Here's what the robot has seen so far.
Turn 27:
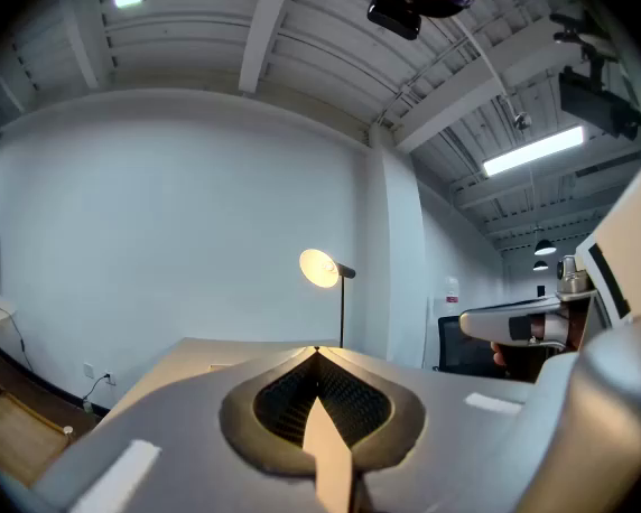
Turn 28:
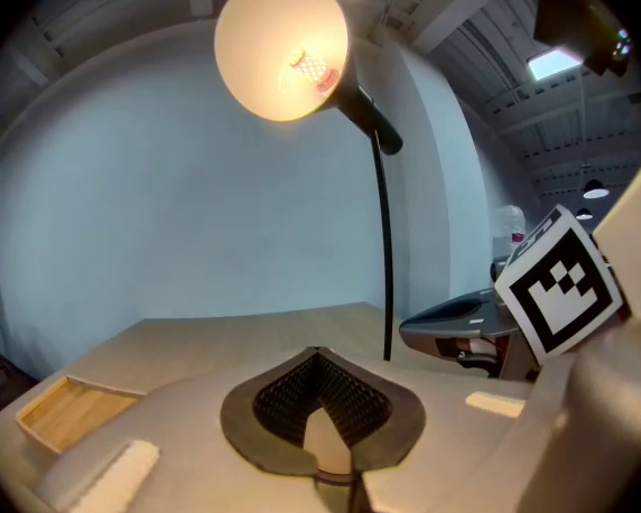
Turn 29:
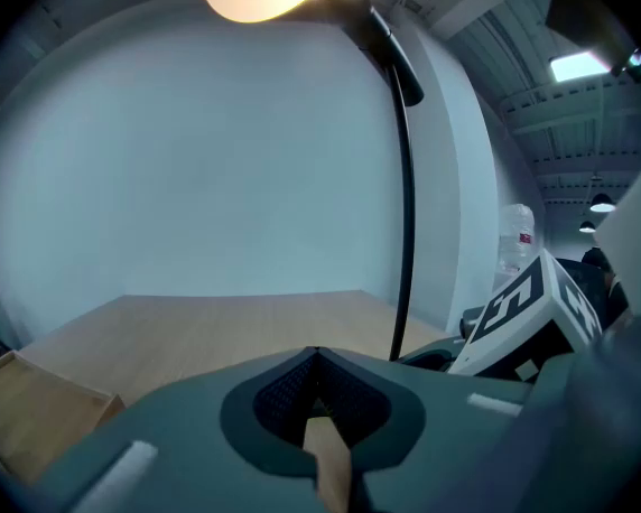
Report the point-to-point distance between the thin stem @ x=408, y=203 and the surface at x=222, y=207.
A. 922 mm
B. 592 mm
B

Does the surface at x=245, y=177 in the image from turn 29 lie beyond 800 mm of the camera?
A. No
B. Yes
A

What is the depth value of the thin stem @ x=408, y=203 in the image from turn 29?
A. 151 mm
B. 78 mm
A

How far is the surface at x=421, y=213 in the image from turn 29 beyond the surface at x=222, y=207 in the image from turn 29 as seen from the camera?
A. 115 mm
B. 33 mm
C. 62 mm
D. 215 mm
D

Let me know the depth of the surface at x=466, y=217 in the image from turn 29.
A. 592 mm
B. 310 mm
A

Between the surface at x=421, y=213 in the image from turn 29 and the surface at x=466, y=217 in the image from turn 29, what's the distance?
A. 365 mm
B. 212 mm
B

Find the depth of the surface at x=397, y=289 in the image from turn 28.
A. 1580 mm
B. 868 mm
B

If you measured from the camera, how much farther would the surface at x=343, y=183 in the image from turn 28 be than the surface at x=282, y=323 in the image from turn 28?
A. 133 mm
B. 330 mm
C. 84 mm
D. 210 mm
D

